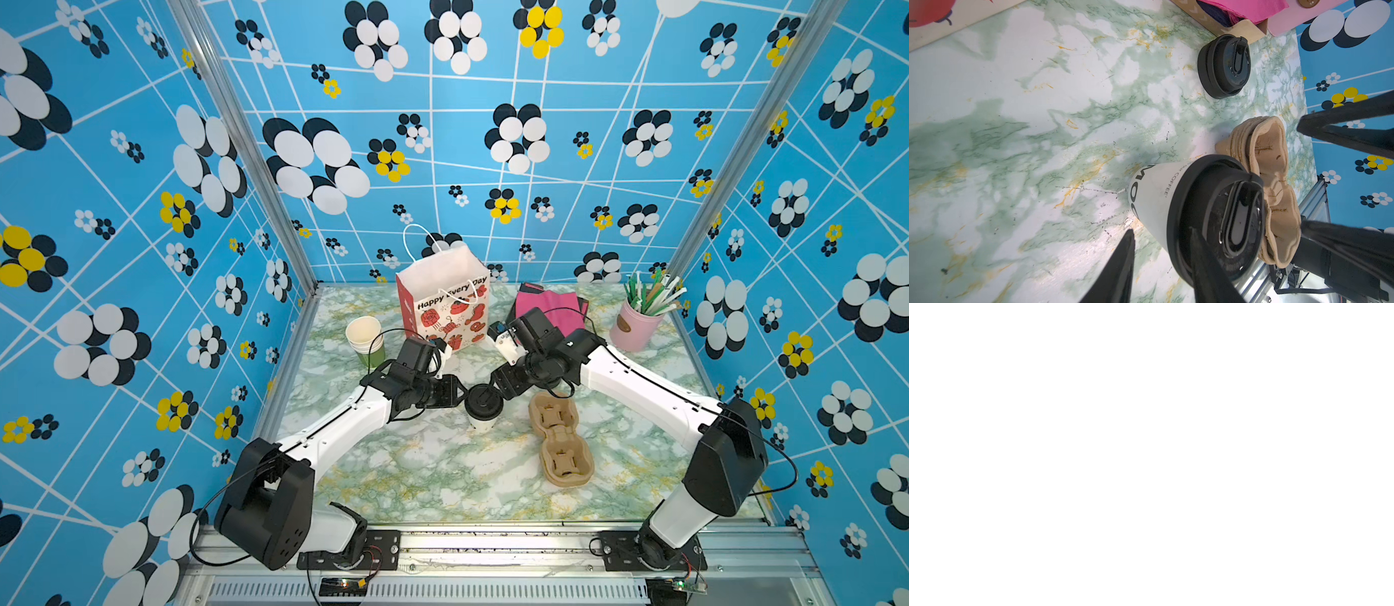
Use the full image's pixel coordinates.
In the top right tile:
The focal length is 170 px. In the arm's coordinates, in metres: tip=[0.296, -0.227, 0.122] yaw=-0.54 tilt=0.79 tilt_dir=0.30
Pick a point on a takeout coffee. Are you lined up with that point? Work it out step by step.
Takeout coffee: at (1153, 200)
Where the gripper would land if it went straight down: (1103, 198)
Offset right in the image ≈ 0.016 m
Offset up in the image ≈ 0.011 m
Image right, in the arm's axes = (cos(yaw), sin(yaw)) = (cos(-0.54), sin(-0.54)) = (0.858, -0.514)
Image up, in the arm's axes = (-sin(yaw), cos(yaw)) = (0.514, 0.858)
Move = offset right × image right + offset up × image up = 0.016 × (0.858, -0.514) + 0.011 × (0.514, 0.858) = (0.019, 0.001) m
Goal = tip + move = (0.296, -0.227) + (0.019, 0.001) = (0.315, -0.226) m
Distance to move = √(0.019² + 0.001²) = 0.019 m
Lined up (within 0.02 m)? 0.019 < 0.02, so yes
